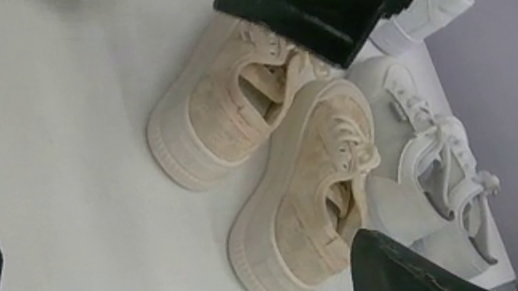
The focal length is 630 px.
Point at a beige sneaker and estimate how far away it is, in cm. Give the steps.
Pixel: (294, 231)
Edges: (265, 174), (366, 219)
Span in pixels = sqrt((366 - 265)**2 + (219 - 174)**2) = 111 px
Real span ~ 8.9 cm
Depth = focal length * real span / span in pixels = 630 * 8.9 / 111 = 50.5 cm
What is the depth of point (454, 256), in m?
0.592
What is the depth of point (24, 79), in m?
0.446
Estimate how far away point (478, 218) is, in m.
0.618
